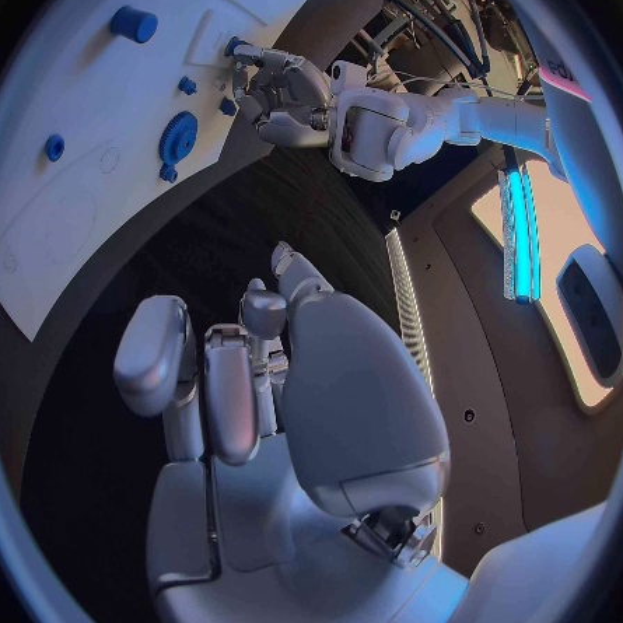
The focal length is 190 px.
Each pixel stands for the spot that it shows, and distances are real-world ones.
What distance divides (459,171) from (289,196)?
2.753 m

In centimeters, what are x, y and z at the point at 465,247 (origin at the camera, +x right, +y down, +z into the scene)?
(164.2, -56.3, 158.3)

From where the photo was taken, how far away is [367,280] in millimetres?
1707

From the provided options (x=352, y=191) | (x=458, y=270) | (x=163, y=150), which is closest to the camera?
(x=163, y=150)

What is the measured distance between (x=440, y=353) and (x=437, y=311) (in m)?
0.361

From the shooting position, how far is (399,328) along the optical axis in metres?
1.825

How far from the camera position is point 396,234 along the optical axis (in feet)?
8.693

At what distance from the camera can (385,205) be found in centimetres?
267.1

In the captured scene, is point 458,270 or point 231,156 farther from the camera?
point 458,270

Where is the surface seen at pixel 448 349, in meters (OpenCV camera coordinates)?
(1.161, 0.246, 1.337)

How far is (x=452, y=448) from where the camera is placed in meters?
0.951

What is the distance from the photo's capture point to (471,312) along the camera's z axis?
1.295 metres

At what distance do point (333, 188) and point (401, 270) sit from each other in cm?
117.1

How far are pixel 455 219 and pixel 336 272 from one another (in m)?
1.794

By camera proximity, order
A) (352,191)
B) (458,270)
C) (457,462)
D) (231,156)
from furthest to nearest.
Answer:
(352,191), (458,270), (457,462), (231,156)

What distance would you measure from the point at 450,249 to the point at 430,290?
482mm

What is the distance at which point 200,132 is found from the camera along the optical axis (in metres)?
0.206

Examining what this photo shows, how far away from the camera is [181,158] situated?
18.0 cm

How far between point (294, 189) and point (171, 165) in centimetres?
139.7

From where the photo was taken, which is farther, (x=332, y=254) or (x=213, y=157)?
(x=332, y=254)

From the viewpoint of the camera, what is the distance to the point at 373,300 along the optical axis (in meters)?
1.639

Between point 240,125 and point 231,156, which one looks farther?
point 231,156

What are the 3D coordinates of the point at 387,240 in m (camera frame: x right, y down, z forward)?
(1.198, -0.911, 2.780)
